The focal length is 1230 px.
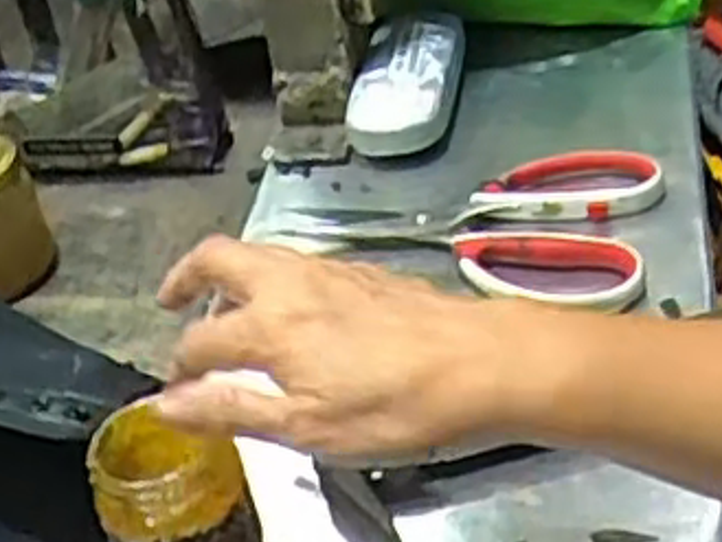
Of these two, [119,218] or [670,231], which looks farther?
[119,218]

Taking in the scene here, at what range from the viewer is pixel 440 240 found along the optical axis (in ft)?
2.212

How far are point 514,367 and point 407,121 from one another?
376mm

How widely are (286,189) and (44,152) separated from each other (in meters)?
0.177

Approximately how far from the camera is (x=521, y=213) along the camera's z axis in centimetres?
67.4

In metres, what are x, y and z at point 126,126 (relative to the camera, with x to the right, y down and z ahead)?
(-0.154, -0.095, 0.811)

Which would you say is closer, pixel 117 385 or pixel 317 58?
pixel 117 385

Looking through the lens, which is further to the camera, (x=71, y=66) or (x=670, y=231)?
(x=71, y=66)

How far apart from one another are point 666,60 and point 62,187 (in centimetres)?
41.1

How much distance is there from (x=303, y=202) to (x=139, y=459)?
0.872 feet

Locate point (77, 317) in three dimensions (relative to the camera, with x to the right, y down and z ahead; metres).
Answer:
(-0.161, 0.026, 0.704)

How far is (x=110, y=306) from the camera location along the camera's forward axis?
2.328 ft

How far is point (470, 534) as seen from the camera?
500 millimetres

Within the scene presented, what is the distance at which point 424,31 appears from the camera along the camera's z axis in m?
0.823

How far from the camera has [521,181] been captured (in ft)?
2.298

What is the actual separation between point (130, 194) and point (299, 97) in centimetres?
12.8

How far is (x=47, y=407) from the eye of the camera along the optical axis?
20.11 inches

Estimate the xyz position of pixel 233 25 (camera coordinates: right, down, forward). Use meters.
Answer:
(-0.095, -0.183, 0.917)

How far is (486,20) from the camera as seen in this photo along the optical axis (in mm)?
856

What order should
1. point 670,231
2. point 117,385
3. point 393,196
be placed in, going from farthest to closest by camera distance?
1. point 393,196
2. point 670,231
3. point 117,385

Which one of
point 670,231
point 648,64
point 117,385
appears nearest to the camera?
point 117,385

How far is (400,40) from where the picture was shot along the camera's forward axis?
2.713 feet

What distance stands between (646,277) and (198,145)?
0.338m
